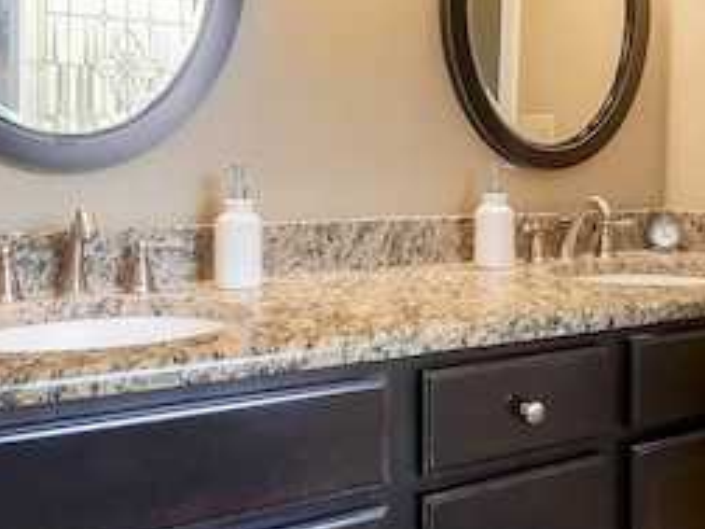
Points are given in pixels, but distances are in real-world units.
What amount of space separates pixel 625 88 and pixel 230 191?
1.06 m

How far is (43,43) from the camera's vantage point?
1.36 metres

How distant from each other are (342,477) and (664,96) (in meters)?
1.49

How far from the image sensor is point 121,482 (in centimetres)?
91

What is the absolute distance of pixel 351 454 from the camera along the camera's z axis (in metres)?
1.06

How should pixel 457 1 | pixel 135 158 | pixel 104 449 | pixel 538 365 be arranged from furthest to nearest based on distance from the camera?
pixel 457 1, pixel 135 158, pixel 538 365, pixel 104 449

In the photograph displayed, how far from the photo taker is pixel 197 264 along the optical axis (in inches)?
59.1

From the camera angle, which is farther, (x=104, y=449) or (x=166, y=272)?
(x=166, y=272)

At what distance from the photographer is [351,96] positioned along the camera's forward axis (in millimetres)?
1663

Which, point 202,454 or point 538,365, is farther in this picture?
point 538,365

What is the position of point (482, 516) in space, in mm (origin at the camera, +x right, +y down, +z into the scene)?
(182, 343, 1170)

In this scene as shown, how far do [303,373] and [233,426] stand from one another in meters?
0.11

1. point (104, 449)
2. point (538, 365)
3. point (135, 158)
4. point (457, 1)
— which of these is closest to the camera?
point (104, 449)

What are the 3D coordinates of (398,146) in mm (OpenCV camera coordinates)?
(100, -255, 1730)

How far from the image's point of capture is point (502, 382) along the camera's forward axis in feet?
3.84

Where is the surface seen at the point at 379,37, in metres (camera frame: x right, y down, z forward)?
(0.06, -0.48, 1.68)

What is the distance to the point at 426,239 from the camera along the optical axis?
1.75 meters

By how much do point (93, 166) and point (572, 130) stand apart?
1.12 metres

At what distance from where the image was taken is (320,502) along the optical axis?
41.0 inches

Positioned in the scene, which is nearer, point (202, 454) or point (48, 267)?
point (202, 454)

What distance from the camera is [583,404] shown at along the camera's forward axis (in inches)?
49.4

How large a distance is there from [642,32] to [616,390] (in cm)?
111

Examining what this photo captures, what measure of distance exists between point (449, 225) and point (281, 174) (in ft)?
1.32
